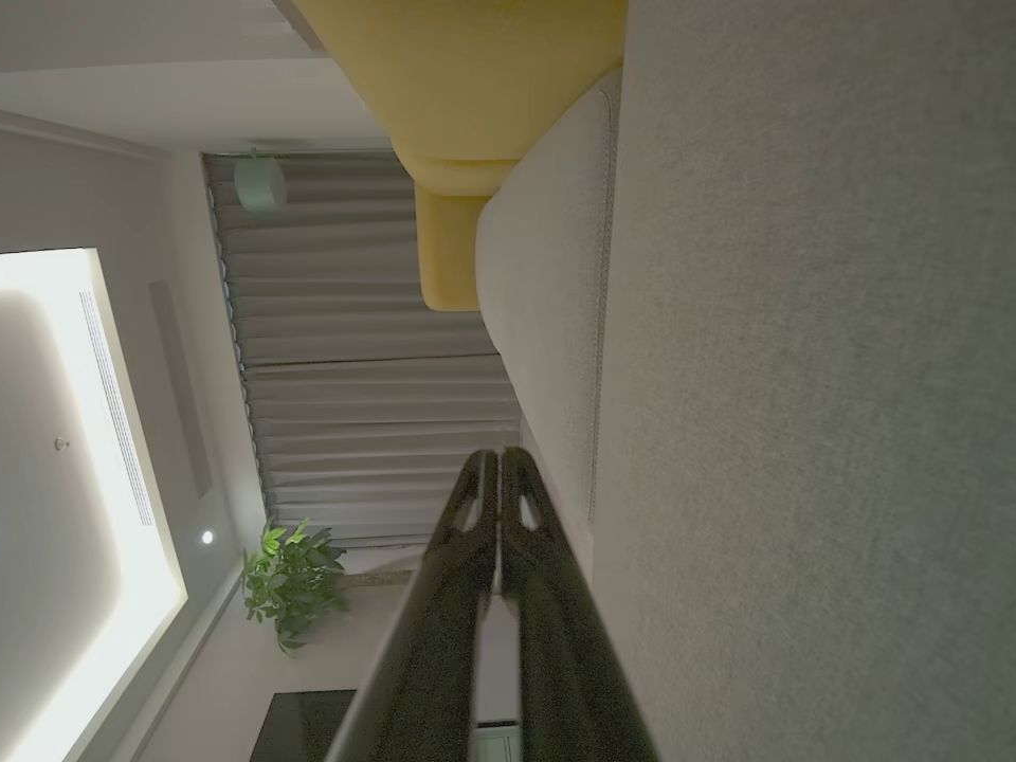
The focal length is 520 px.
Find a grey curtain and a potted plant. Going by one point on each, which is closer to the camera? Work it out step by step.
Grey curtain: at (367, 403), depth: about 386.7 cm
Potted plant: at (293, 577), depth: about 328.4 cm
Depths: 328.4 < 386.7
Closer to the camera: potted plant
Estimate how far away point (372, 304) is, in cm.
362.9
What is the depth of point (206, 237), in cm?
337.1
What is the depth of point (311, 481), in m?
4.042
